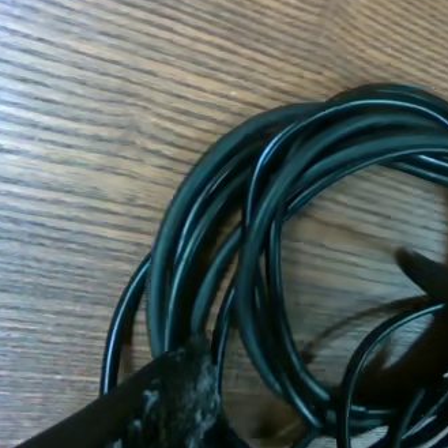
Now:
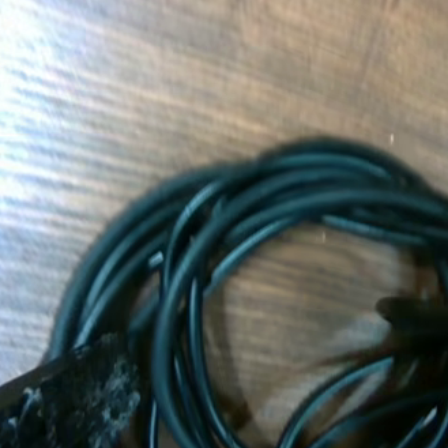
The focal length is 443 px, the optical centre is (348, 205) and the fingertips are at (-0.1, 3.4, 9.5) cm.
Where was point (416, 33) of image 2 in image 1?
out of view
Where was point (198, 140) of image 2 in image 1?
[144, 98]
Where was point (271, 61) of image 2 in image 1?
[220, 13]
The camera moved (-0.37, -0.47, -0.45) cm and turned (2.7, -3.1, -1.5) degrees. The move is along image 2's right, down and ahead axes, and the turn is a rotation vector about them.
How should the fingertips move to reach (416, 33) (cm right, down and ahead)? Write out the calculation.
Same point in image 1: out of view, so can't triangulate
Depth by eye ≈ 12.5 cm
Right of the camera = (x − centre x) × depth ÷ focal length = (416 − 348) × 12.5 ÷ 443 = 1.9 cm
Down from the camera = (y − centre y) × depth ÷ focal length = (33 − 205) × 12.5 ÷ 443 = -4.9 cm
Offset = (right, down, depth) − fingertips = (1.9, -4.9, 12.5) − (-0.1, 3.4, 9.5) = (2.0, -8.3, 3.0) cm
Between the fingers? no
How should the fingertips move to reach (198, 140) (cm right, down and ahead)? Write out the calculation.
Same point in image 1: (144, 98)
Lens distortion: small
Without the rotation = (144, 98) rotated by (-2.7, 3.1, 1.5) degrees = (177, 117)
Shift in y = 117 − 140 = -23 px
Pixels from centre = 117 − 205 = -88 px
Depth = (focal length × move down − pixels from centre × move ahead) ÷ shift = (443 × (-0.47) − (-88) × (-0.45)) ÷ (-23) = (-208.21 − 39.6) ÷ (-23) = -247.81 ÷ (-23) = 10.8 cm
Right of the camera = (x − centre x) × depth ÷ focal length = (198 − 348) × 10.8 ÷ 443 = -3.7 cm
Down from the camera = (y − centre y) × depth ÷ focal length = (140 − 205) × 10.8 ÷ 443 = -1.6 cm
Offset = (right, down, depth) − fingertips = (-3.7, -1.6, 10.8) − (-0.1, 3.4, 9.5) = (-3.6, -5.0, 1.3) cm
Between the fingers? no
